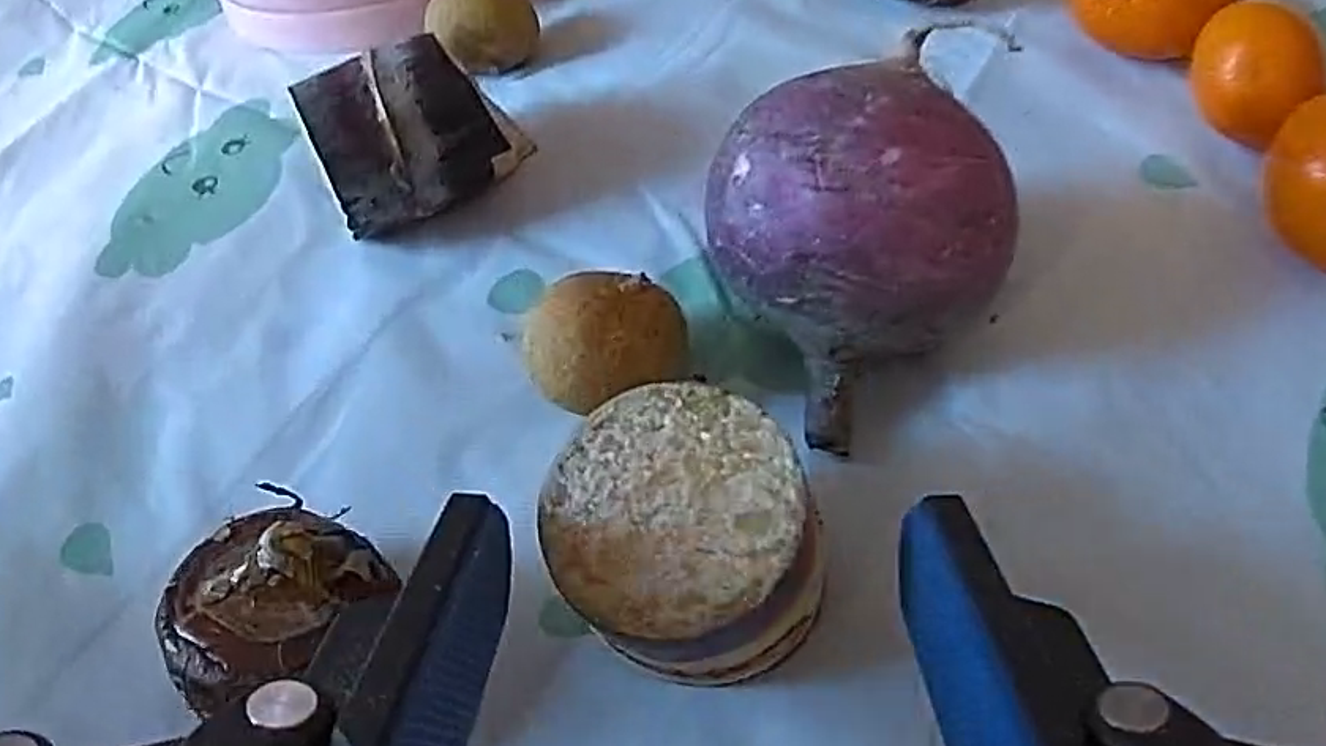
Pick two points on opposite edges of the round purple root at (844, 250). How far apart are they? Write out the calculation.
Physical span: about 5.1 cm
Opposite edges: (732, 313), (1008, 160)
Span in pixels = sqrt((1008 - 732)^2 + (313 - 160)^2) = 316 px
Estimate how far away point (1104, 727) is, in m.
0.070
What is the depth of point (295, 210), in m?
0.211
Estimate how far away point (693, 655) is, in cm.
11.6
